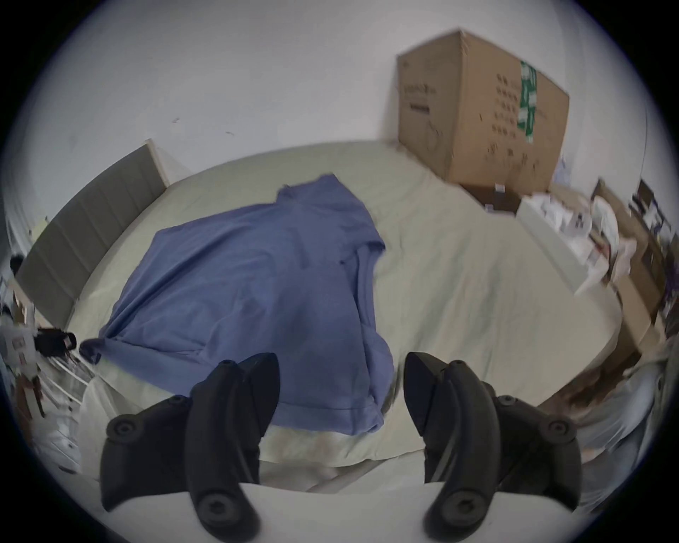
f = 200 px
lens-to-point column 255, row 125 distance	33.0 inches
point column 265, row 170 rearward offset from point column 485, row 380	20.4 inches
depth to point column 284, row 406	7.4 inches
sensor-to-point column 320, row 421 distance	6.8 inches
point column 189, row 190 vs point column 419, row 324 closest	point column 419, row 324
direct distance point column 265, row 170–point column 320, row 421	32.3 inches
